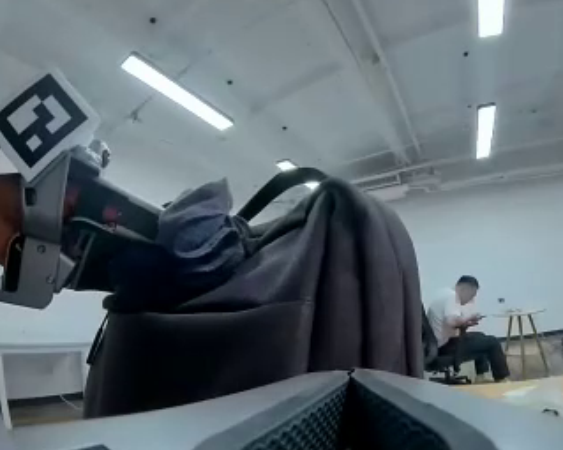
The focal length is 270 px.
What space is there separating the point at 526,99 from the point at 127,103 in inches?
212.43

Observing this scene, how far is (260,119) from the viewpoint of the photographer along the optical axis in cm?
363.0

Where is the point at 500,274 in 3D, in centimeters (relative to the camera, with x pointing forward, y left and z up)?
(321.1, -335.4, -76.1)

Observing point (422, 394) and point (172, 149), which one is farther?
point (172, 149)

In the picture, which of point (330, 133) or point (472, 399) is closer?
point (472, 399)

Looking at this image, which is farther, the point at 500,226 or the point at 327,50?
the point at 500,226

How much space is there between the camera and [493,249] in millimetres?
3365

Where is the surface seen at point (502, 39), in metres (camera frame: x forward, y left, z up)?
(2.031, -2.333, 2.205)

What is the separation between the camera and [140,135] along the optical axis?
3.484m

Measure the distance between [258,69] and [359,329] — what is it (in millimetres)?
3270

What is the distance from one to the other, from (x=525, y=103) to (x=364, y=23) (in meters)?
2.898

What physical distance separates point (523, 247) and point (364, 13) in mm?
3956

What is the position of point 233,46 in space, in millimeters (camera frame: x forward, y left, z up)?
(2562, 561, 1819)

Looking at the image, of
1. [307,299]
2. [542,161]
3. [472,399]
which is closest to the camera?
[472,399]

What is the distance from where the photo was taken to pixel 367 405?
3.32 inches

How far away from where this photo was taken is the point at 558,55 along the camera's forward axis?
6.174ft

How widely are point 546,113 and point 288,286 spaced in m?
5.332

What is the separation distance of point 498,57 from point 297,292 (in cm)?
391.0

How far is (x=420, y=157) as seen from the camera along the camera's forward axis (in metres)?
4.097

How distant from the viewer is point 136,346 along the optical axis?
0.523 feet

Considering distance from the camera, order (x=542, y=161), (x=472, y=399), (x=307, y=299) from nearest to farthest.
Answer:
(x=472, y=399) < (x=307, y=299) < (x=542, y=161)

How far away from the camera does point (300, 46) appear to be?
8.335ft

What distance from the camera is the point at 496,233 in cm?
337.7
